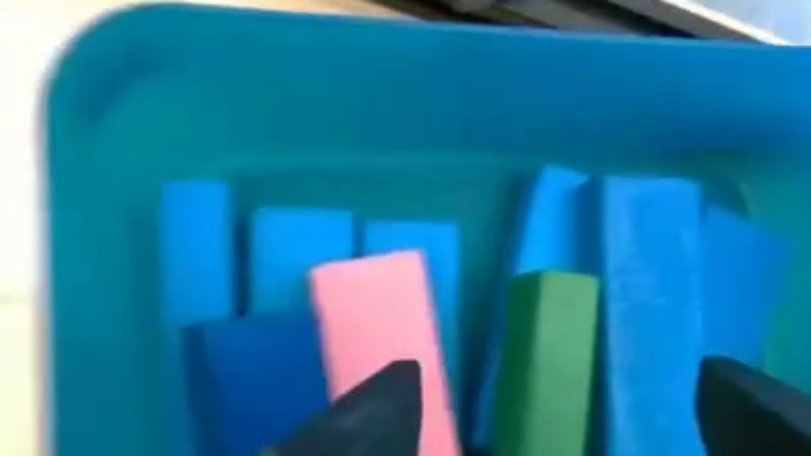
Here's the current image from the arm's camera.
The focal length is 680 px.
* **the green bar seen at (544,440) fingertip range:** 40 millimetres.
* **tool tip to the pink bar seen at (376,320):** 54 millimetres.
